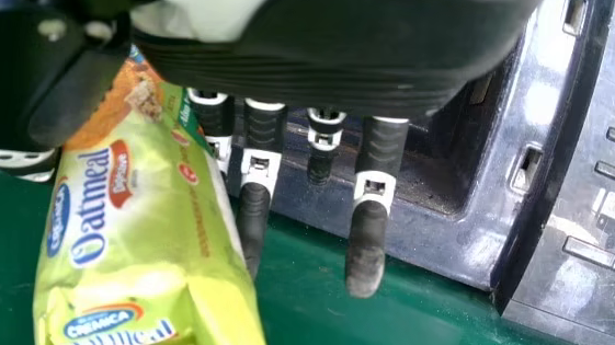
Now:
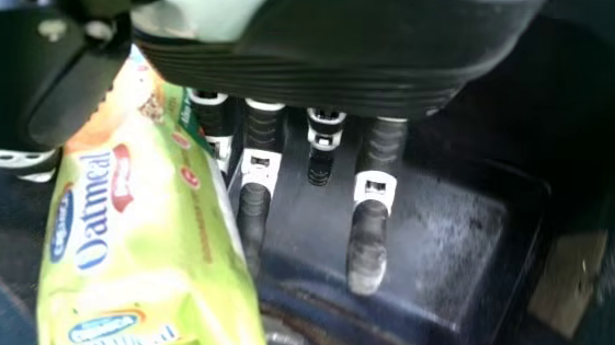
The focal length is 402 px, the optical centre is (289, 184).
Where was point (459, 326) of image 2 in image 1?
[427, 128]
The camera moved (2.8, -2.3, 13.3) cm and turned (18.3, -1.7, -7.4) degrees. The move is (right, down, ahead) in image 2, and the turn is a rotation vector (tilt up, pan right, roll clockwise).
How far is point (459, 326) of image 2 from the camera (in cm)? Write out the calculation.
In image 1: (427, 128)
Lens distortion: too large to triangulate
Depth by eye ≈ 31.7 cm
